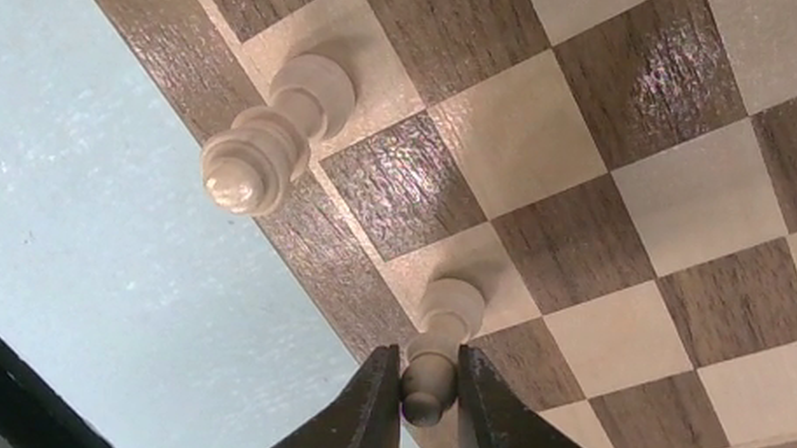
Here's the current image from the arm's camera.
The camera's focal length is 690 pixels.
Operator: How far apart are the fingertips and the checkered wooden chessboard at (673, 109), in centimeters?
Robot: 7.3 cm.
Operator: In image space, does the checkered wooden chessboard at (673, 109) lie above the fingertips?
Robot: Yes.
